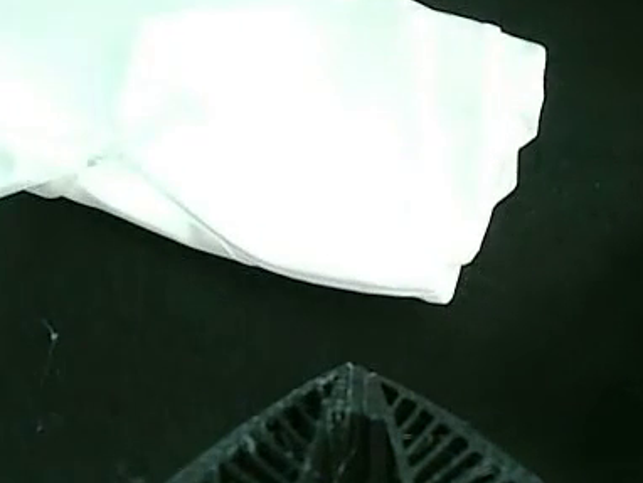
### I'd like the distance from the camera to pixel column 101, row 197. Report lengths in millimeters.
288

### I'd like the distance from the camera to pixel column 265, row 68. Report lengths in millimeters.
300

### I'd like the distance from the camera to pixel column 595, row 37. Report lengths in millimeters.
332

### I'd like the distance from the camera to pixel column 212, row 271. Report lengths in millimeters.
308

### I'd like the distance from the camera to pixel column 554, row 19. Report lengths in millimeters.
331

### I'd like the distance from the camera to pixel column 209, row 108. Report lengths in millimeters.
294

